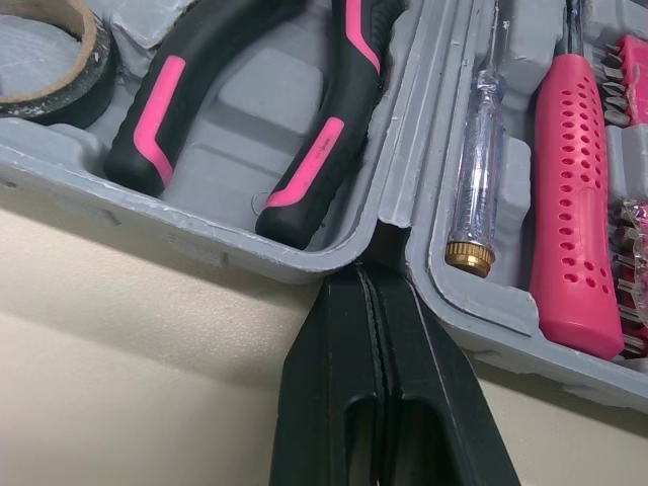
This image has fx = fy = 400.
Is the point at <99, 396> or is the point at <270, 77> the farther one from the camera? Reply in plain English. The point at <270, 77> lies farther out.
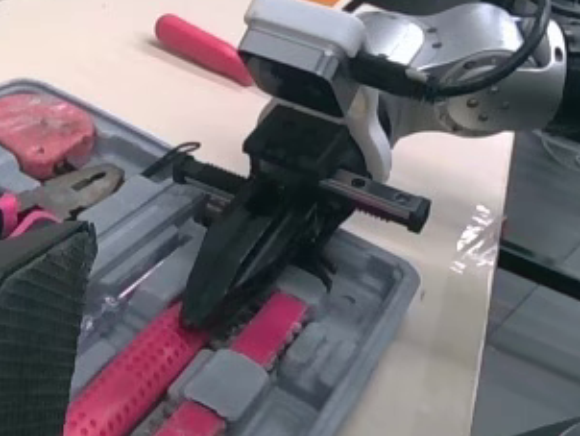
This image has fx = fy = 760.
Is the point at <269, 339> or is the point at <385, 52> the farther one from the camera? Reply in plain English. The point at <385, 52> lies farther out.
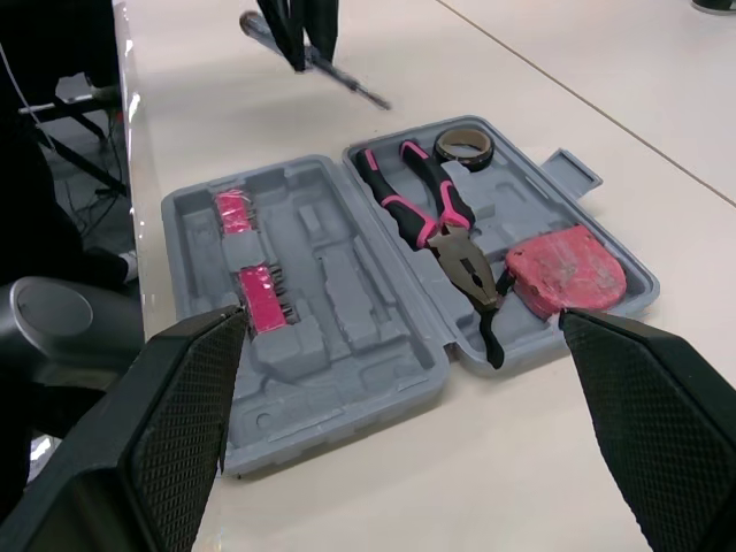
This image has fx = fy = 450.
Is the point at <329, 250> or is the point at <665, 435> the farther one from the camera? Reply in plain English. The point at <329, 250> lies farther out.
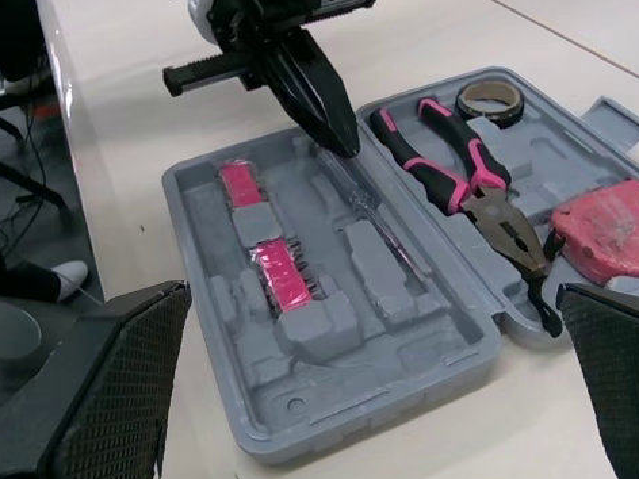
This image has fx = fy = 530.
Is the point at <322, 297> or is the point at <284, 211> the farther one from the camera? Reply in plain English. The point at <284, 211> lies farther out.
